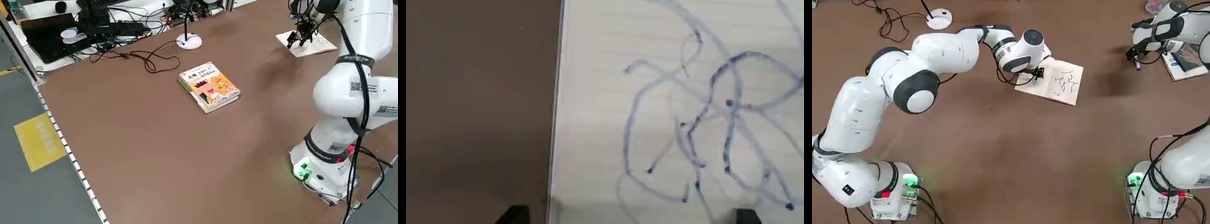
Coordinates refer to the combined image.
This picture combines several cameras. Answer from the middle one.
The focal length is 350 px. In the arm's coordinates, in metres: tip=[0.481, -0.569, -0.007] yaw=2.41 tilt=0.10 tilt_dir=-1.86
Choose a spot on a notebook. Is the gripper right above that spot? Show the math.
Notebook: at (742, 94)
Spot straight below the gripper: (634, 212)
Offset right in the image: about 0.045 m
Offset up in the image: about 0.052 m
Image right, in the arm's axes = (cos(yaw), sin(yaw)) = (cos(2.41), sin(2.41)) = (-0.744, 0.668)
Image up, in the arm's axes = (-sin(yaw), cos(yaw)) = (-0.668, -0.744)
Move = offset right * image right + offset up * image up = 0.045 * (-0.744, 0.668) + 0.052 * (-0.668, -0.744) = (-0.068, -0.009) m
New position = tip + move = (0.481, -0.569) + (-0.068, -0.009) = (0.413, -0.578) m
Length of the move = sqrt((-0.068)^2 + (-0.009)^2) = 0.069 m
Lined up (within 0.02 m)? 0.069 >= 0.02, so no
